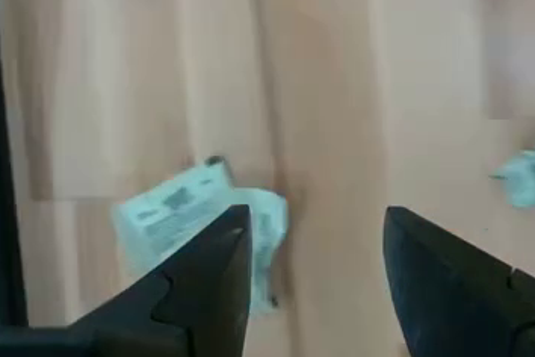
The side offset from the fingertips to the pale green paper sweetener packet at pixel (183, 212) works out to 2.1 in left.
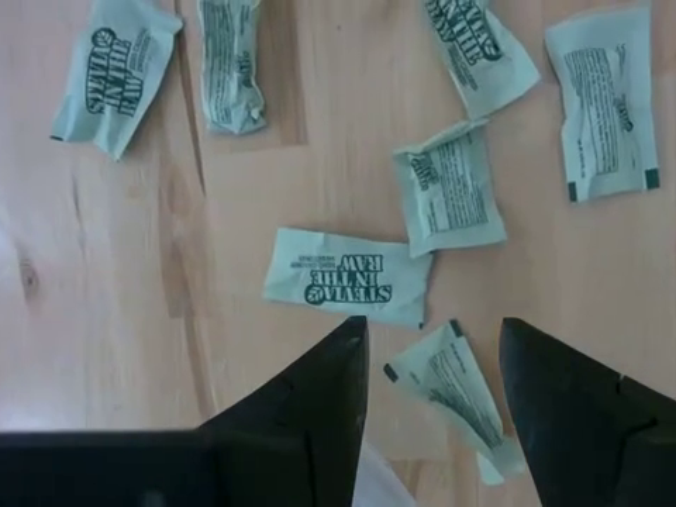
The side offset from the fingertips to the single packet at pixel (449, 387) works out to 0.4 in right.
